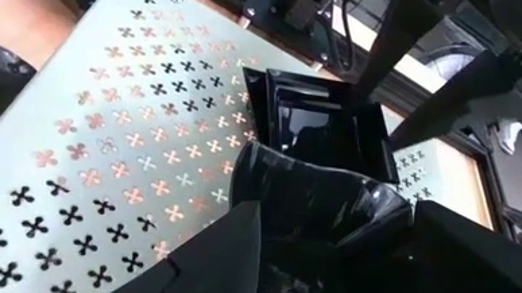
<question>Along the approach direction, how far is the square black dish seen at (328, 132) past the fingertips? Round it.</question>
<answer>~12cm</answer>
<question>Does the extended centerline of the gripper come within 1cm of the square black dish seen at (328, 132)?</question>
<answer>no</answer>
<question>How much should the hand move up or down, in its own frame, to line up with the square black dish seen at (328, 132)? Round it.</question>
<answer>down by 2cm</answer>
